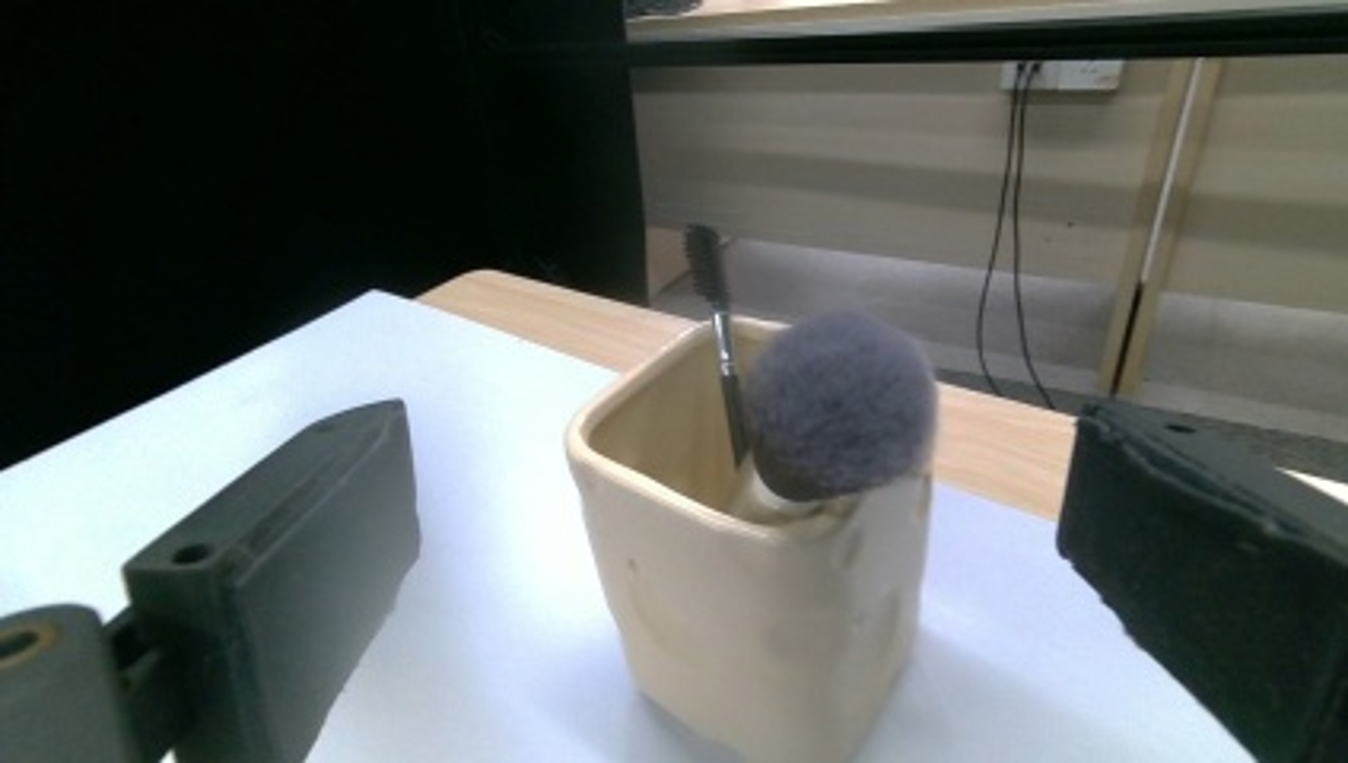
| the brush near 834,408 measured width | 31 millimeters. |
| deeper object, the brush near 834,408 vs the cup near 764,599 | The cup. |
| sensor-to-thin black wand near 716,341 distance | 218 millimeters. |
